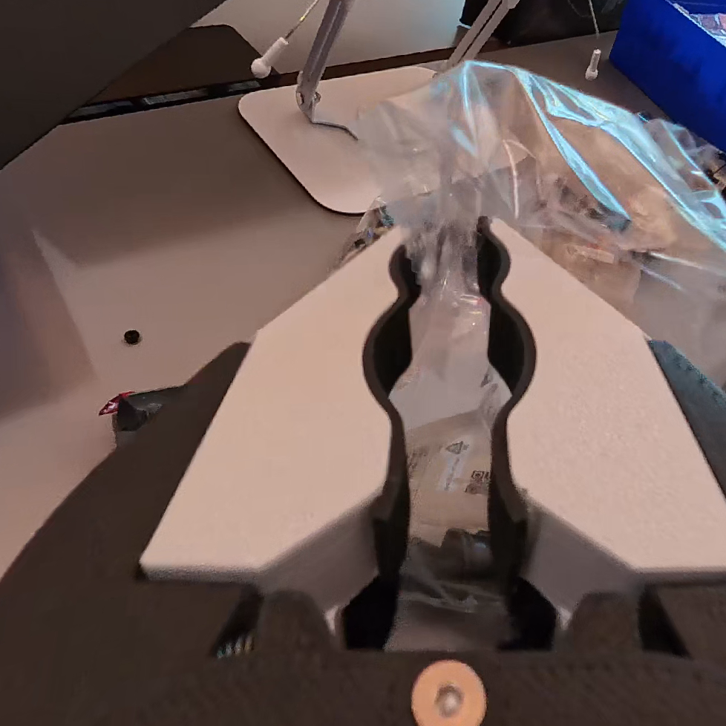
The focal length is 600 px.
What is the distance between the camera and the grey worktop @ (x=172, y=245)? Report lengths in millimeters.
About 404 mm.
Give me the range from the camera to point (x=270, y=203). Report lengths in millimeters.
About 440 mm.
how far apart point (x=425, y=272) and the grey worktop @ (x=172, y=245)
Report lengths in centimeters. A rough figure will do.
About 32 cm.
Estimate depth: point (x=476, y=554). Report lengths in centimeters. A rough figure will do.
About 29 cm.
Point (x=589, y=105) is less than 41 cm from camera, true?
Yes.
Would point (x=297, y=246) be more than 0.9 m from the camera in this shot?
No.
